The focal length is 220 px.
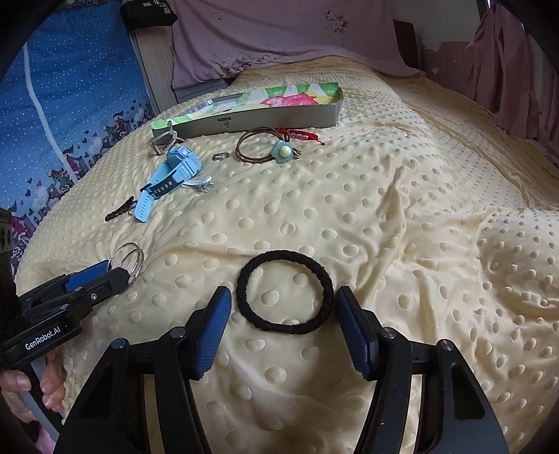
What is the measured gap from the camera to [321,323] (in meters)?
0.10

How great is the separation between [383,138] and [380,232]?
159mm

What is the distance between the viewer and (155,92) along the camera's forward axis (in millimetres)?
1054

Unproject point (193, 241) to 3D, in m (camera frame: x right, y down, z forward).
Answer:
(-0.059, 0.004, 0.138)

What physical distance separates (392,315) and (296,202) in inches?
4.13

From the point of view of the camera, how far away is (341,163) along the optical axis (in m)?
0.19

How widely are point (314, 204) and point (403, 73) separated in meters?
1.50

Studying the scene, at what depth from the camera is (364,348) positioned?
6.7 cm

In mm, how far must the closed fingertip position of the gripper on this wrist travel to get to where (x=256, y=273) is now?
21

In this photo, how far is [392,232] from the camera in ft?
0.45

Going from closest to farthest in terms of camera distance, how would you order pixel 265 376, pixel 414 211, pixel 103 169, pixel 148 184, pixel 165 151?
pixel 265 376
pixel 414 211
pixel 148 184
pixel 165 151
pixel 103 169

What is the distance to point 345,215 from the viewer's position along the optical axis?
155mm

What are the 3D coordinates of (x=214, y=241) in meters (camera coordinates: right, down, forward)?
(-0.045, 0.004, 0.141)

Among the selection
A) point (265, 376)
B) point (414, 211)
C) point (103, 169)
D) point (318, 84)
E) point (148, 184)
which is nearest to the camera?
point (265, 376)

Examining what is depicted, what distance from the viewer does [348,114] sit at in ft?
1.04

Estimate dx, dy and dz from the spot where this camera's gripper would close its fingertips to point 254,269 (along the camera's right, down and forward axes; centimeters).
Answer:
(-1.7, -1.6, 0.2)

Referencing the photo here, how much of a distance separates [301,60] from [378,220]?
1.38 m

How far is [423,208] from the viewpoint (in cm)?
14.7

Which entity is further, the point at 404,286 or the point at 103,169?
the point at 103,169

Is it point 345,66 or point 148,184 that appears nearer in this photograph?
point 148,184

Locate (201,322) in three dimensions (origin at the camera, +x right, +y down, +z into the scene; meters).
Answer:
(-0.033, 0.036, 0.080)

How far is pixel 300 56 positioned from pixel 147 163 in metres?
1.29

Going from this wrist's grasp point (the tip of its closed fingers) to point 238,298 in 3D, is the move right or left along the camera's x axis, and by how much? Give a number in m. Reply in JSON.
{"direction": "left", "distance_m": 0.026}

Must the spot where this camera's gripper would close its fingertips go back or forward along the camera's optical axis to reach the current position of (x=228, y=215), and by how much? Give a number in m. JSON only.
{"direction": "forward", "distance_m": 0.026}

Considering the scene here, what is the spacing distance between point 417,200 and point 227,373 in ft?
0.60

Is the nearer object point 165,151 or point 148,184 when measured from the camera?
point 148,184

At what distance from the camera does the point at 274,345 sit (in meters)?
0.10
